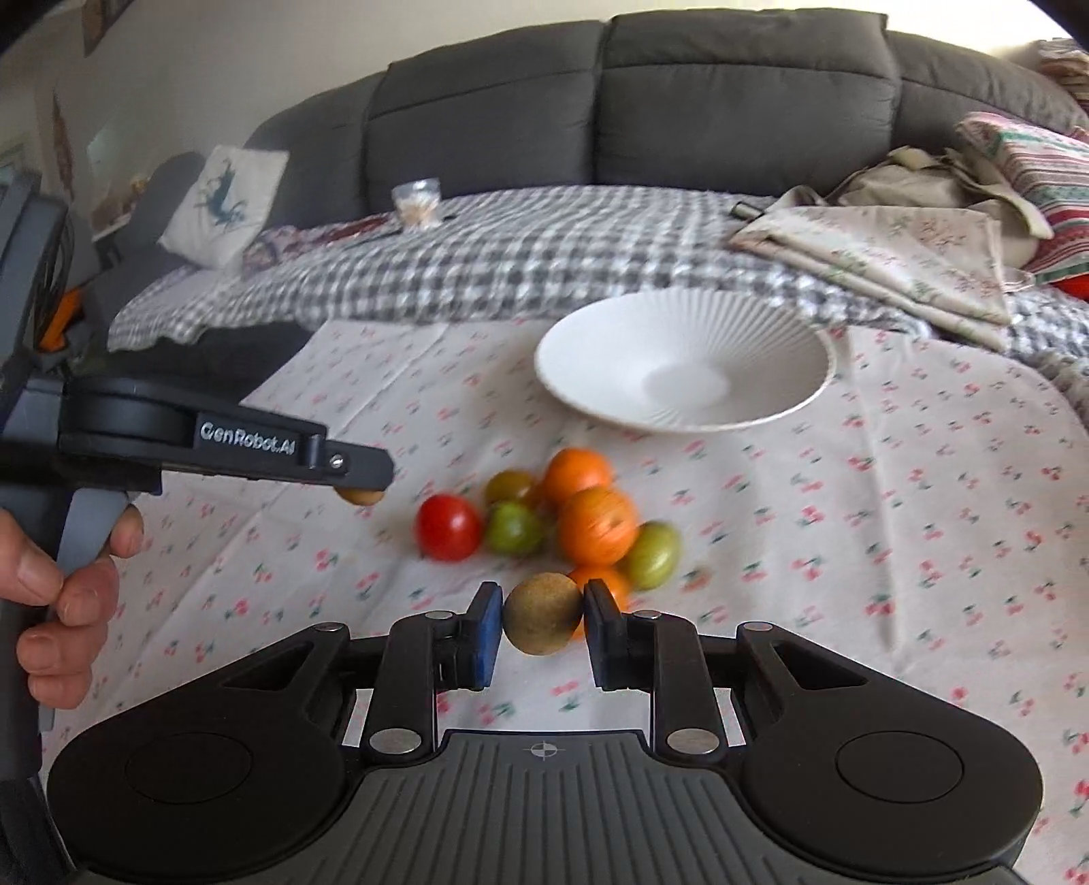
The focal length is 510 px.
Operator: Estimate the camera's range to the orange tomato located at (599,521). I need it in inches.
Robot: 9 in
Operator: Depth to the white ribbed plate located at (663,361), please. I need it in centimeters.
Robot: 40 cm
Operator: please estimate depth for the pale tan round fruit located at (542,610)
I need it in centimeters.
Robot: 12 cm
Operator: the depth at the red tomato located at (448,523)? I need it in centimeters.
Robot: 26 cm
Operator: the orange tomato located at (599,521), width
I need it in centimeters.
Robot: 4 cm
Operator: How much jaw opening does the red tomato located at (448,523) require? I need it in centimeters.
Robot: 4 cm
